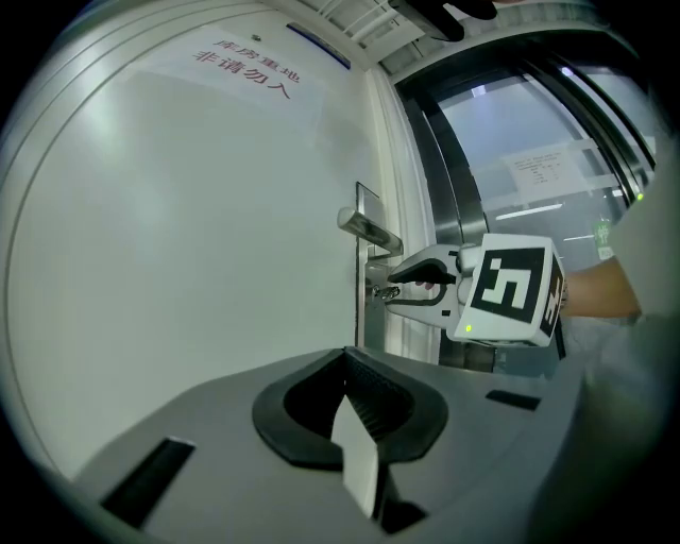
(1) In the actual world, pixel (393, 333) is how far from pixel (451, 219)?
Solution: around 51.2 centimeters
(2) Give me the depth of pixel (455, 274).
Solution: around 15.0 centimeters
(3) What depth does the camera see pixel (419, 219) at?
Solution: around 33.6 centimeters
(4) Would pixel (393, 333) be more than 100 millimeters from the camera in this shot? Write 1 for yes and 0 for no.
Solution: 1
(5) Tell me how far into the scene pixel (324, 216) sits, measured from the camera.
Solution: around 20.6 centimeters
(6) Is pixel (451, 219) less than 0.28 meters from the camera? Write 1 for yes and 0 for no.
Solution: 0
